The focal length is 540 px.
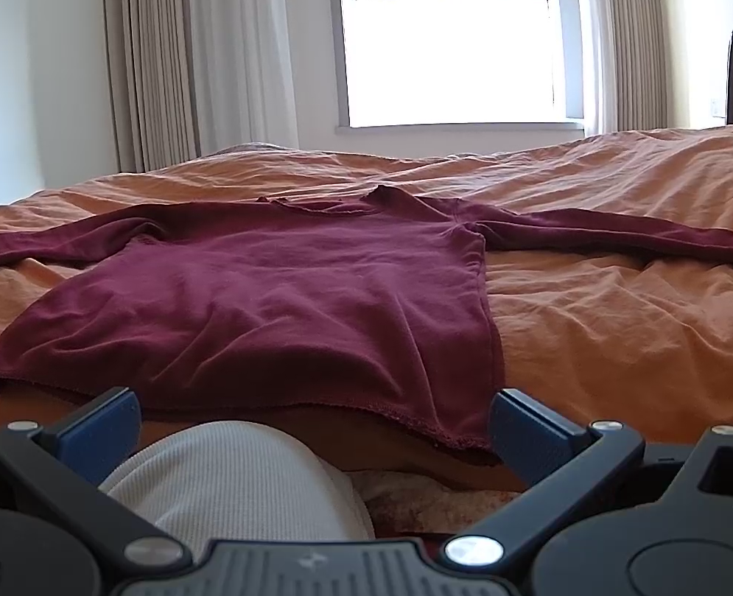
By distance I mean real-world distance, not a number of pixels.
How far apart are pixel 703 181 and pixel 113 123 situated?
3.07 meters

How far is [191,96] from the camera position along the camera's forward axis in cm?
284.1

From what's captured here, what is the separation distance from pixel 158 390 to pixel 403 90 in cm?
313.8

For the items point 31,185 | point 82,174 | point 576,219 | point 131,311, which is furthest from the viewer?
point 82,174

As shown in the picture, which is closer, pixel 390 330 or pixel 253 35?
pixel 390 330

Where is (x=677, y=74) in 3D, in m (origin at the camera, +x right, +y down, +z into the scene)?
(1.665, -1.125, 2.361)

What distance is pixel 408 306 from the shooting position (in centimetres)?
38.5

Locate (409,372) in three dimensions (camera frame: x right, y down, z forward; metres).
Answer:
(0.024, 0.042, 0.309)

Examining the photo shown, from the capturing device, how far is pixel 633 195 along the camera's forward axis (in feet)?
2.23

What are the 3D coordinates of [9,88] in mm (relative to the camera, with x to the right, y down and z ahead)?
(-1577, -916, 1923)

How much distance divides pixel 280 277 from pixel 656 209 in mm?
462

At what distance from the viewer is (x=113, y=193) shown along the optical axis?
2.897 feet

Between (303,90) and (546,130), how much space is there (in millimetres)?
1386

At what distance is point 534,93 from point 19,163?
290.0 cm

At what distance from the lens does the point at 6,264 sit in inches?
18.86

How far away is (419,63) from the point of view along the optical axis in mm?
3094

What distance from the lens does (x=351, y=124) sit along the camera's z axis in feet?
9.64

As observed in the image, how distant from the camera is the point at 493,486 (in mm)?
282

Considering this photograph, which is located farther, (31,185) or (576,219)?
(31,185)

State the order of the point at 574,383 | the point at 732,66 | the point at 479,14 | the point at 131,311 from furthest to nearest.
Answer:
the point at 479,14 > the point at 732,66 > the point at 131,311 > the point at 574,383

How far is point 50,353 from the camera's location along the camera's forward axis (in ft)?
1.08

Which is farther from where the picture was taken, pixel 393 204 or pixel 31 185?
pixel 31 185

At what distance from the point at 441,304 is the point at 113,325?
239 millimetres
